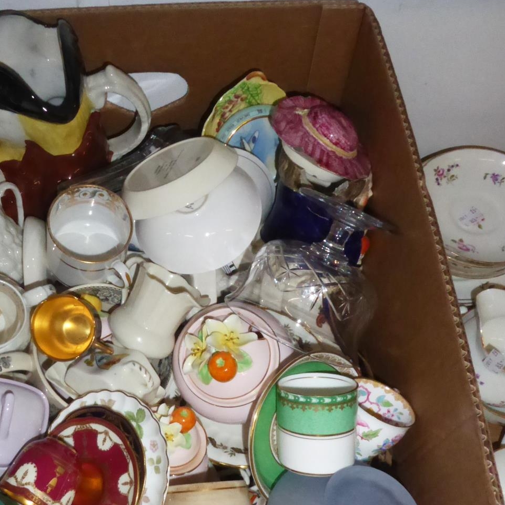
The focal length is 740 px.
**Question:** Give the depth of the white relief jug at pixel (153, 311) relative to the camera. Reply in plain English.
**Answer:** Roughly 67.0 centimeters from the viewpoint.

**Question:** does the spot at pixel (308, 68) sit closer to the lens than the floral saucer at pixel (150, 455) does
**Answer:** No.

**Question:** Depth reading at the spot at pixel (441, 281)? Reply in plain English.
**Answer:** Roughly 61.2 centimeters from the viewpoint.

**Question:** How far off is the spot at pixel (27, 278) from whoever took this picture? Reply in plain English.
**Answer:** The spot at pixel (27, 278) sits about 70.1 centimeters away.

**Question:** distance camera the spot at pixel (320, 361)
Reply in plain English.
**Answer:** Maybe 65.5 centimeters.

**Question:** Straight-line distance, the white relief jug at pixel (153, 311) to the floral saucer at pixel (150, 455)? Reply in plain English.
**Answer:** Best guess: 12.9 centimeters.

